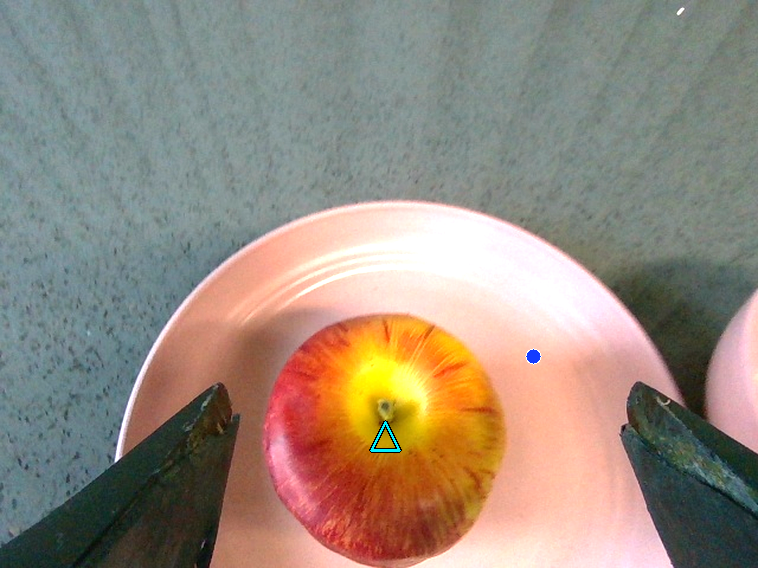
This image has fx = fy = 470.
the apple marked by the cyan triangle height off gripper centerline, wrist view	down 22 millimetres
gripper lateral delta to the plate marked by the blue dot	right 57 millimetres
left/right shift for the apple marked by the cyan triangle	left 7 millimetres
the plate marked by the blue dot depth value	200 millimetres
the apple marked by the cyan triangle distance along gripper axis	8 millimetres
